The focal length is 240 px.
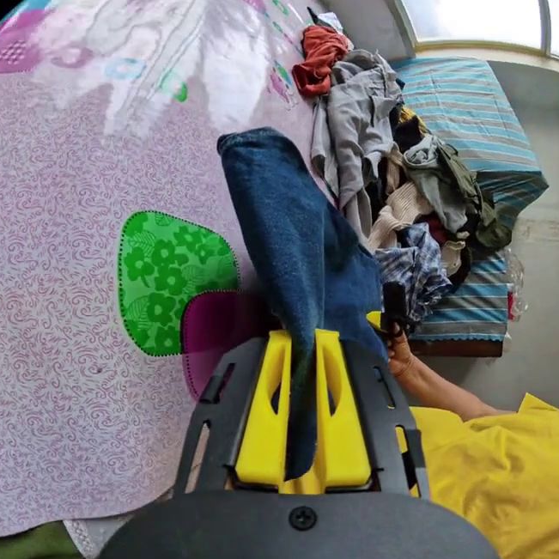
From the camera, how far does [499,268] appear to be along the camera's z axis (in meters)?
0.943

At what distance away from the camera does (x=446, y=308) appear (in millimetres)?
1088

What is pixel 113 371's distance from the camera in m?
0.138

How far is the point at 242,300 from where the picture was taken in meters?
0.270

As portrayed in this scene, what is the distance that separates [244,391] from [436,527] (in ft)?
0.241

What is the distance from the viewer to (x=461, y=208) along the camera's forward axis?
77.1 cm

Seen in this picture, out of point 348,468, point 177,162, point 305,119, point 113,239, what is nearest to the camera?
point 348,468

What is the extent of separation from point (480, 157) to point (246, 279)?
1490 millimetres

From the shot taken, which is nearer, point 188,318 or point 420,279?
point 188,318

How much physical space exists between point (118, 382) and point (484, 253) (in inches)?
57.31

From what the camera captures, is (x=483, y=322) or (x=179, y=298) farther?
(x=483, y=322)

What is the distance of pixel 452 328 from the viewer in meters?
1.062

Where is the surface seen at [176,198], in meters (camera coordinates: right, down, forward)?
(-0.094, -0.077, 0.212)

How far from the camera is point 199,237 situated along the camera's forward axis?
232 mm

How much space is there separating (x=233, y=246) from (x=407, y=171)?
802mm

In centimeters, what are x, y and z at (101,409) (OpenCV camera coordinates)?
(-12.4, 7.9, 12.3)

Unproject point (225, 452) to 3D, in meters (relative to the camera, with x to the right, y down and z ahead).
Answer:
(-0.017, 0.049, 0.057)

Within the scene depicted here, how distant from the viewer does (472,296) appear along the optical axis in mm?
1014

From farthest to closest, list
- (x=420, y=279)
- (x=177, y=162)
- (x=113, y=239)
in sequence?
(x=420, y=279)
(x=177, y=162)
(x=113, y=239)

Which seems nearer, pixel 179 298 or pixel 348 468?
pixel 348 468

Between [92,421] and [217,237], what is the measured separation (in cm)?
20.0

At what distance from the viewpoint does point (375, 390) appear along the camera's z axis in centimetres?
7.8

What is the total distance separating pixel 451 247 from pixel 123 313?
1.052 m
